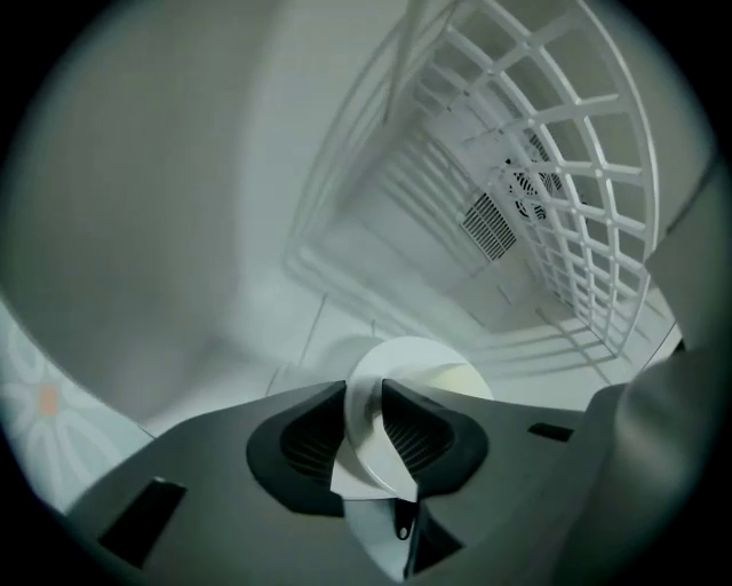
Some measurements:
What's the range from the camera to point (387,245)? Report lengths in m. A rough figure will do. about 0.19 m
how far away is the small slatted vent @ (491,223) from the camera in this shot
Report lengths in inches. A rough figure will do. about 7 in
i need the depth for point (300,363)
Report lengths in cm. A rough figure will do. about 10 cm
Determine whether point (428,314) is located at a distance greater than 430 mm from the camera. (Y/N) N
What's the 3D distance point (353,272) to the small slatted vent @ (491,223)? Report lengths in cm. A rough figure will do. about 18 cm
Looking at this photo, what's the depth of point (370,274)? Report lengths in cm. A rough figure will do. about 21 cm
